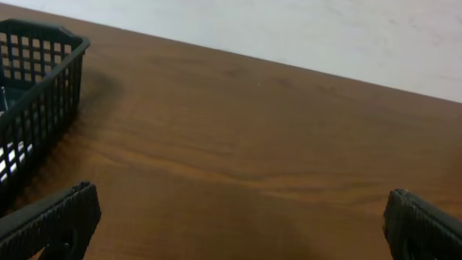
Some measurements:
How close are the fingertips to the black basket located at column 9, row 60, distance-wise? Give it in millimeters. 388 mm away.
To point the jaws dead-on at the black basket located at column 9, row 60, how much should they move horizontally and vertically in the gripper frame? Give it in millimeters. It's 274 mm to the left and 38 mm down.
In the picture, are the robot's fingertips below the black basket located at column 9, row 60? Yes.
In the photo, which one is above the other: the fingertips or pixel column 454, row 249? In the photo, the fingertips are above pixel column 454, row 249.
